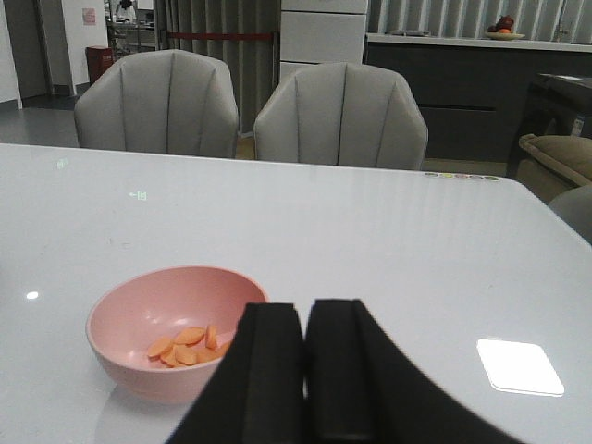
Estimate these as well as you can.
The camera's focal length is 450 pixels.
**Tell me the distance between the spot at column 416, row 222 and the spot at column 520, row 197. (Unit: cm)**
approx 24.5 cm

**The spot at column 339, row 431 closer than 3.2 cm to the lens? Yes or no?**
No.

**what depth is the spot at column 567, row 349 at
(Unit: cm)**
Its depth is about 42.3 cm.

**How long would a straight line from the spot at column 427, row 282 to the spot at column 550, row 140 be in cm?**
126.5 cm

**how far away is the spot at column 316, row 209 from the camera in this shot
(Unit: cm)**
Somewhere near 70.2 cm.

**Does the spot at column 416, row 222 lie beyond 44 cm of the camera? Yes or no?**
Yes.

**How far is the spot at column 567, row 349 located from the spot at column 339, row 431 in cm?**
Roughly 43.2 cm.

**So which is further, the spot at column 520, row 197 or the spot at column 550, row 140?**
Farther: the spot at column 550, row 140

